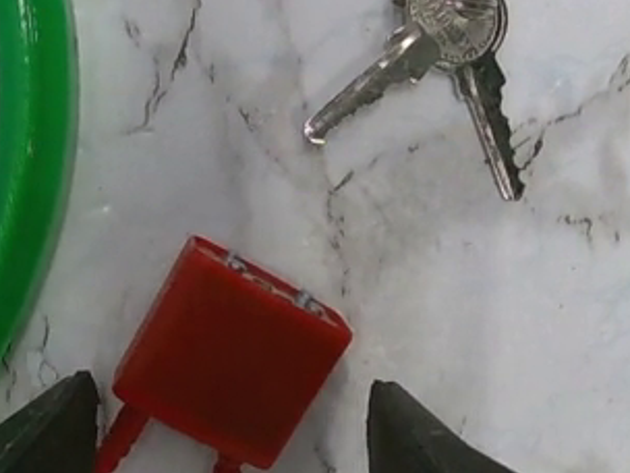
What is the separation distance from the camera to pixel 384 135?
0.526ft

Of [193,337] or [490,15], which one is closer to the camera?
[193,337]

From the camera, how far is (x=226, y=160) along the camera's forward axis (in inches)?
6.10

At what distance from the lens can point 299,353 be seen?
137mm

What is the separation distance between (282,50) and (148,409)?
0.070m

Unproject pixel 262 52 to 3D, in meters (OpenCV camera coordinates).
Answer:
(-0.010, -0.034, 0.154)

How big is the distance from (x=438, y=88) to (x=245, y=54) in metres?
0.038

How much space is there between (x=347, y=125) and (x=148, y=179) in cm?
3.9

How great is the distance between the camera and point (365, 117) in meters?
0.159

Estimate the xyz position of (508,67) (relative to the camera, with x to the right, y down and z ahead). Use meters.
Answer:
(0.038, -0.033, 0.164)

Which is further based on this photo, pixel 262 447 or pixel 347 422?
pixel 347 422

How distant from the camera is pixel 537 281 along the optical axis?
0.170 metres

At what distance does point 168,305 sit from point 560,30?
0.094 metres

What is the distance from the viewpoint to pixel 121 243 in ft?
0.502

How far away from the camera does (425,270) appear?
165 mm

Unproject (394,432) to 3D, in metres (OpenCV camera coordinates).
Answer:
(0.012, 0.029, 0.121)

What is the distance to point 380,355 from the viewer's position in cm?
16.6

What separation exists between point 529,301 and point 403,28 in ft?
0.200

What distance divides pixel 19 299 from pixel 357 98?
0.241 feet

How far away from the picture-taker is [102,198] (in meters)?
0.151

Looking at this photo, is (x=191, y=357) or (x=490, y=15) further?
(x=490, y=15)
